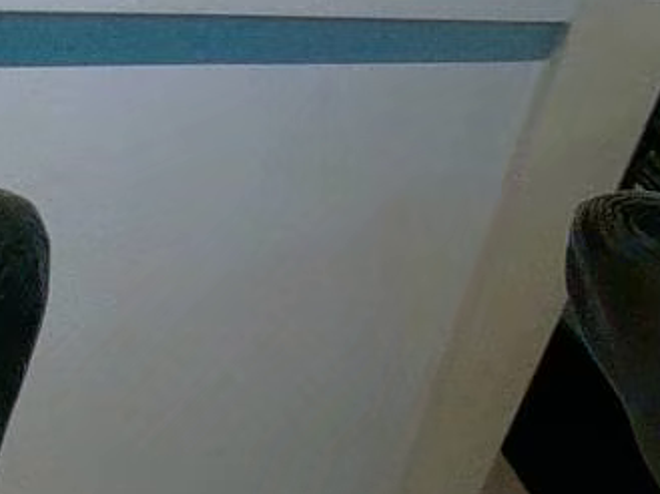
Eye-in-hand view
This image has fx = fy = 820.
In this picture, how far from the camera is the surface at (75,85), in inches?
19.3 in
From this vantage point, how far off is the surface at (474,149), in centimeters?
61.6 cm
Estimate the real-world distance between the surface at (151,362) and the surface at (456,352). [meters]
0.279 m
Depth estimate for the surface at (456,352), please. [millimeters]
770 mm
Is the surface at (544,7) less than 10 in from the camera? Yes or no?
No
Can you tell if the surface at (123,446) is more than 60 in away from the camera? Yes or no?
No
